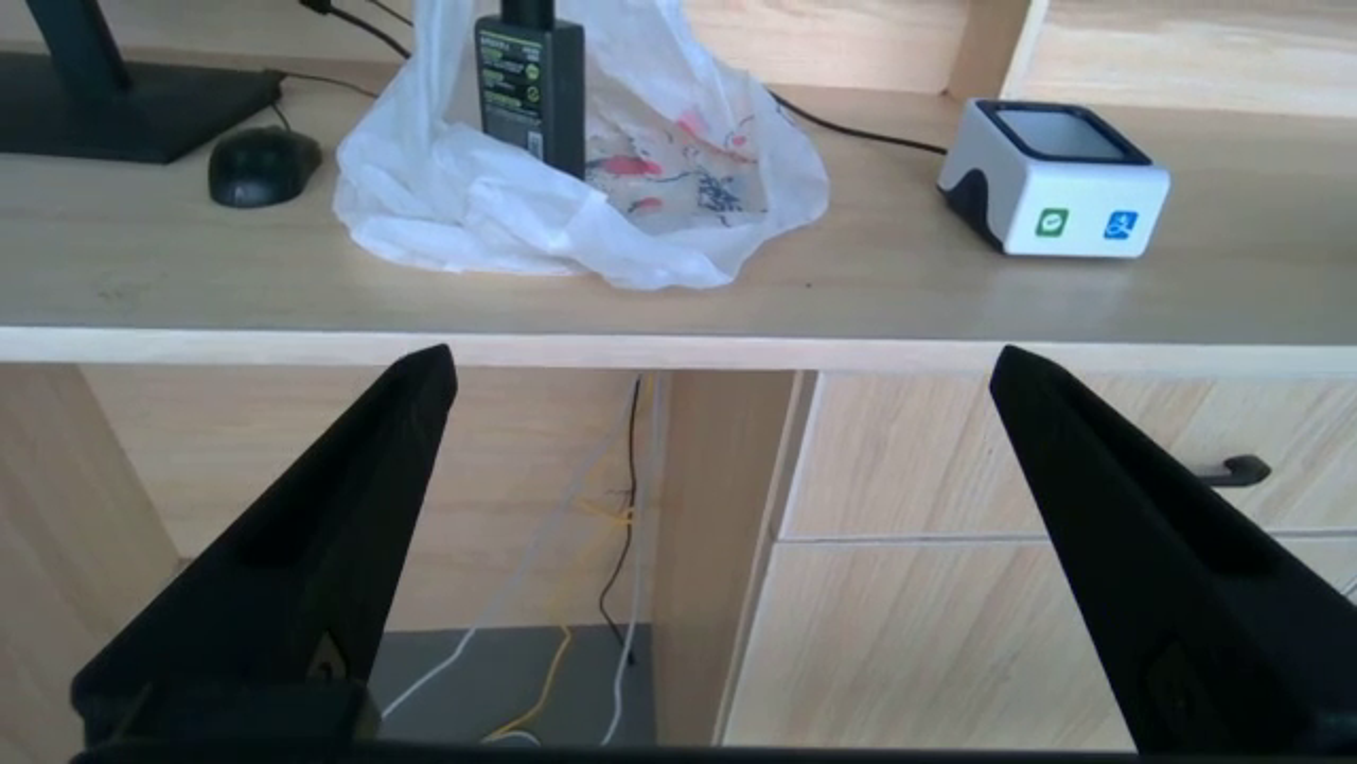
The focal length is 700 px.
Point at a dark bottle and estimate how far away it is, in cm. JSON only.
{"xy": [531, 43], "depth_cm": 40.5}
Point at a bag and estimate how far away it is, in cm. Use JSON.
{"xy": [705, 177], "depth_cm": 49.4}
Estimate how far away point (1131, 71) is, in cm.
77.0
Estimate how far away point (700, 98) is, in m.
0.52
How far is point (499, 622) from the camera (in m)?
1.23
